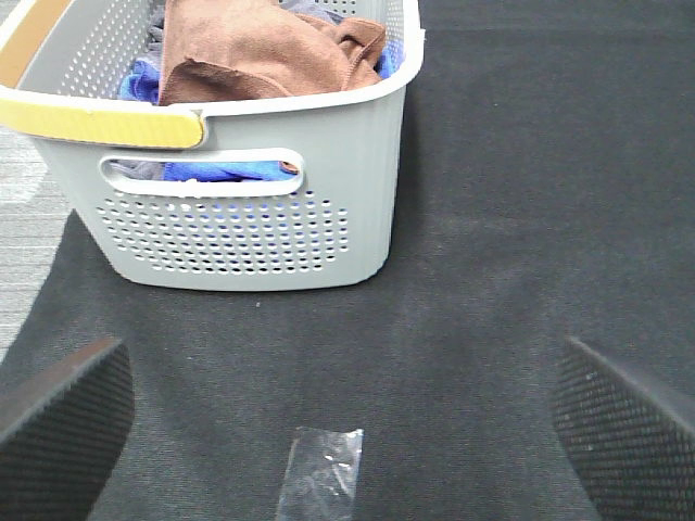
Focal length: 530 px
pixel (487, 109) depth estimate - 22.8 inches.
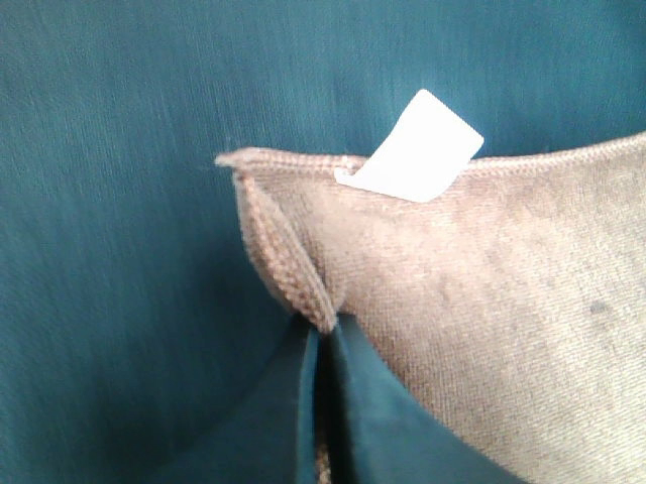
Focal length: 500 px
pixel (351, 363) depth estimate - 3.6 inches.
